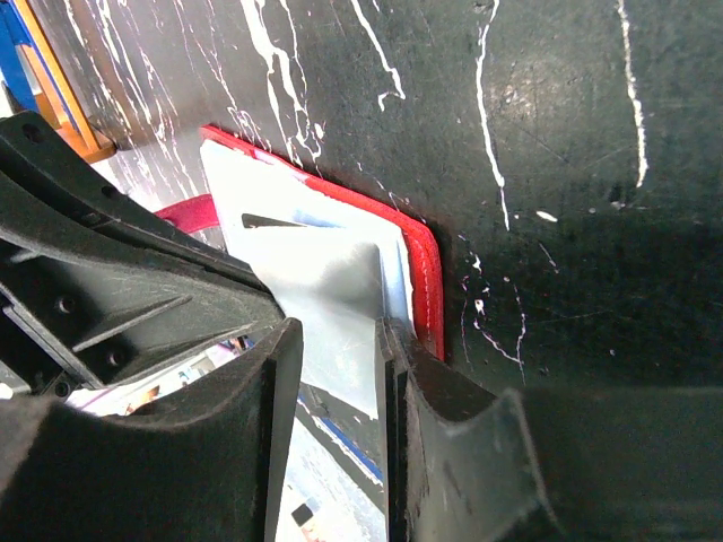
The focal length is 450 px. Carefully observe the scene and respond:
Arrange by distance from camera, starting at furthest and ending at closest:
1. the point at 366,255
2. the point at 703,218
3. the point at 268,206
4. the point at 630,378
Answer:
the point at 268,206 → the point at 366,255 → the point at 630,378 → the point at 703,218

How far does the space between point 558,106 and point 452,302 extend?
6.3 cm

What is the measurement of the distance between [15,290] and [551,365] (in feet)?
0.563

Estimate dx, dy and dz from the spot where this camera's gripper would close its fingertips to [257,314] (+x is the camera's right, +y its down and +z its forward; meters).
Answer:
(-0.033, -0.001, 0.024)

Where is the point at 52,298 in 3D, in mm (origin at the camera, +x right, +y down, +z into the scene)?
(-115, 9, 163)

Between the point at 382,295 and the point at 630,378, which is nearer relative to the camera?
the point at 630,378

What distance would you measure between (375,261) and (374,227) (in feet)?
0.038

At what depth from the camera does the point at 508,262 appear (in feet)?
0.332

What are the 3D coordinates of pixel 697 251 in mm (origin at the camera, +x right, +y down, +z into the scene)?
(52, -4, 68)

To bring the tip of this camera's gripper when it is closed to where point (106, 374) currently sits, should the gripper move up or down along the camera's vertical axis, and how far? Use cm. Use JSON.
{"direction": "down", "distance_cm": 2.3}

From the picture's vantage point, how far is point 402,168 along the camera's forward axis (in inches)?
4.56

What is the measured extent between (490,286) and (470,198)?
0.076 ft

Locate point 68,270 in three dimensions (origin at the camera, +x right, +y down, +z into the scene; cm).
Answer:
(-10.9, -0.2, 16.3)

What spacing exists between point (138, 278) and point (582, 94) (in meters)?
0.151

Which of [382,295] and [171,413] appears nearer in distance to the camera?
[171,413]

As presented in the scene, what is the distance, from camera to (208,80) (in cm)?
19.1

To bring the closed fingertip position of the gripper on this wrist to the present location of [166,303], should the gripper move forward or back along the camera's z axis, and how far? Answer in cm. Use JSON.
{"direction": "forward", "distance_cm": 1.9}

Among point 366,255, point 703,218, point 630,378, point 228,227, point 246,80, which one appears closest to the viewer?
point 703,218

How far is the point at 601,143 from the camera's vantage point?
0.237ft

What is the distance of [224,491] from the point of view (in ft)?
0.210

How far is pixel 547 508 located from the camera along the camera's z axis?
3.3 centimetres

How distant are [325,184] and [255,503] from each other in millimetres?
97

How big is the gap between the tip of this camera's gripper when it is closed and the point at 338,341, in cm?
3.5

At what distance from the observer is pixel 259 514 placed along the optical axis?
8.5 centimetres

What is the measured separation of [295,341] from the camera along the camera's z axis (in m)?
0.134

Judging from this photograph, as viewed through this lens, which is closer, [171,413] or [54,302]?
[171,413]

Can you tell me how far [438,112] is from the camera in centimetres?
9.7
